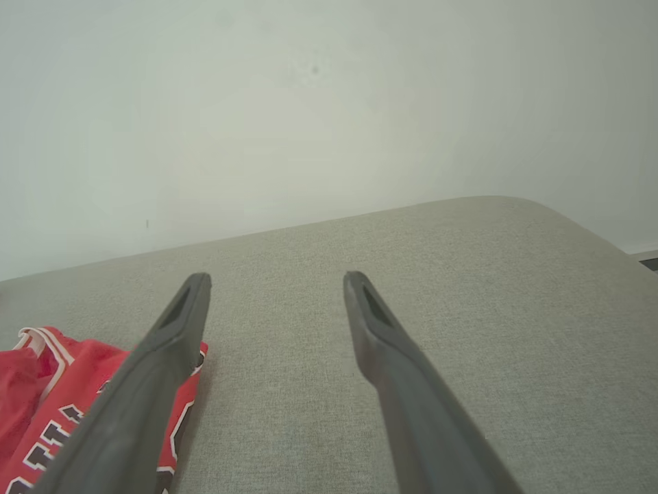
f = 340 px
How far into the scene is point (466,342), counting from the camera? 269 mm.
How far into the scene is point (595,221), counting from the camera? 670 mm.
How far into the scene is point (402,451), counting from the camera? 65 mm.
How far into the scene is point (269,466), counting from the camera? 202 mm.
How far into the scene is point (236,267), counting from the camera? 406 mm.
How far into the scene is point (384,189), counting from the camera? 623 mm.
